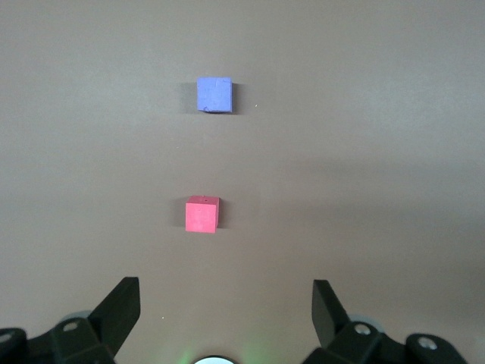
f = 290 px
How far apart are the jaw tips and the purple-blue cube seen at (215,95)? roughly 43.6 centimetres
Is the pinkish-red cube seen at (202,215) still farther away than 78 centimetres along the line the tool tip is pointing? Answer yes or no. no
Give me the side offset to the pinkish-red cube seen at (202,215), measured from the fingertips. Should be 7.4 centimetres to the left.
